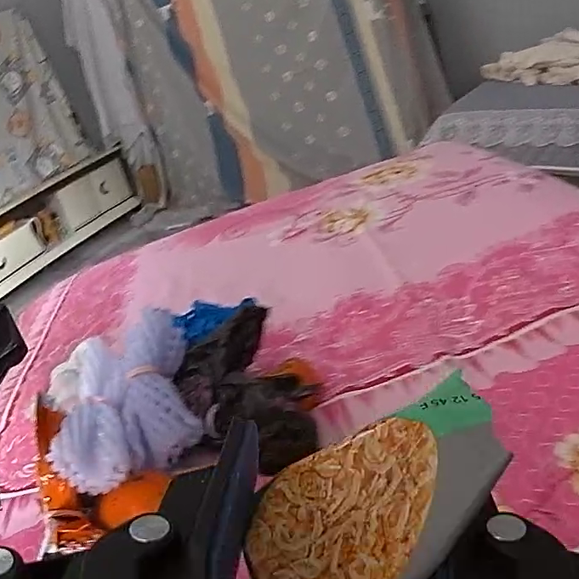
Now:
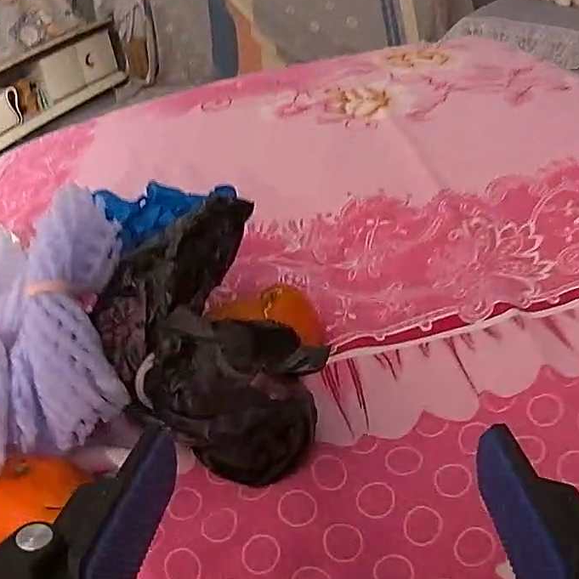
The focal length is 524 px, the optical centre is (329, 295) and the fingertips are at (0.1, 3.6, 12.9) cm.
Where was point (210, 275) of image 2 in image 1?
[246, 356]
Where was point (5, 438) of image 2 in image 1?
[127, 458]
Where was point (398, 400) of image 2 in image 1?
[369, 419]
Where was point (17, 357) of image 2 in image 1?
[127, 414]
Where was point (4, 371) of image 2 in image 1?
[120, 423]
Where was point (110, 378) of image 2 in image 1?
[193, 418]
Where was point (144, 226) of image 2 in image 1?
[195, 332]
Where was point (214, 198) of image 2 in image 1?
[243, 308]
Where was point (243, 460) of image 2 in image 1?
[274, 456]
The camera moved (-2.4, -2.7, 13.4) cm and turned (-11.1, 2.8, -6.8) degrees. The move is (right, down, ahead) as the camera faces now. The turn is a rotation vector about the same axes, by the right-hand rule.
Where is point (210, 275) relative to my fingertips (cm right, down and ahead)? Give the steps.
In image 1: (246, 356)
Lens distortion: small
With the camera's turn undone = (246, 356) rotated by (11.1, -2.8, 6.8) degrees = (219, 243)
Shift in y = 243 - 275 = -32 px
Pixels from centre = 243 - 295 = -52 px
Depth = (focal length * move down - pixels from centre * move ahead) / shift = (524 * (-2.7) - (-52) * 13.4) / (-32) = (-1414.8 - (-696.8)) / (-32) = -718 / (-32) = 22.4 cm
Right of the camera = (x - centre x) * depth / focal length = (210 - 329) * 22.4 / 524 = -5.1 cm
Down from the camera = (y - centre y) * depth / focal length = (275 - 295) * 22.4 / 524 = -0.9 cm
From the fingertips = (right, down, depth) - fingertips = (-5.1, -0.9, 22.4) - (0.1, 3.6, 12.9) = (-5.2, -4.5, 9.5) cm
Would closing now pinch that exact spot? no
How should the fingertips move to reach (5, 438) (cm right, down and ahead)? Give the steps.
In image 1: (127, 458)
Lens distortion: significant, but it mostly cancels in the depth
With the camera's turn undone = (127, 458) rotated by (11.1, -2.8, 6.8) degrees = (93, 328)
Shift in y = 328 - 438 = -110 px
Pixels from centre = 328 - 295 = 33 px
Depth = (focal length * move down - pixels from centre * move ahead) / shift = (524 * (-2.7) - 33 * 13.4) / (-110) = (-1414.8 - 442.2) / (-110) = -1857 / (-110) = 16.9 cm
Right of the camera ≈ -12.6 cm
Down from the camera ≈ 5.5 cm
From the fingertips = (right, down, depth) - fingertips = (-12.6, 5.5, 16.9) - (0.1, 3.6, 12.9) = (-12.7, 1.9, 4.0) cm
Would closing now pinch that exact spot? no
